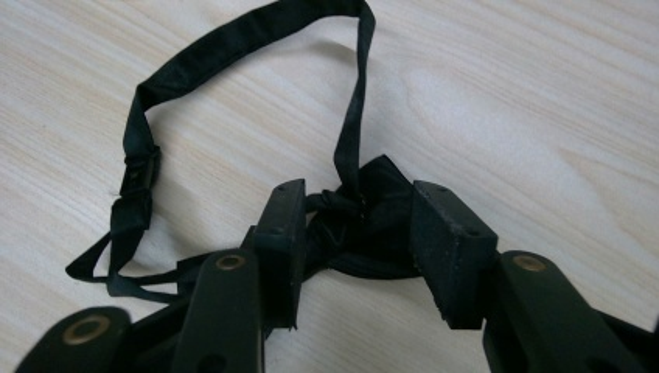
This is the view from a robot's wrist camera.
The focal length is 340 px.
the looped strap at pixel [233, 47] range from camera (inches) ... 6
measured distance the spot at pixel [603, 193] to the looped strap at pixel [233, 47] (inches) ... 6
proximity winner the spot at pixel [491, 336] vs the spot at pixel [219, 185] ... spot at pixel [491, 336]
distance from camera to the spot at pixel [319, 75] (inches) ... 6
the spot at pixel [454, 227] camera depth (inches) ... 3
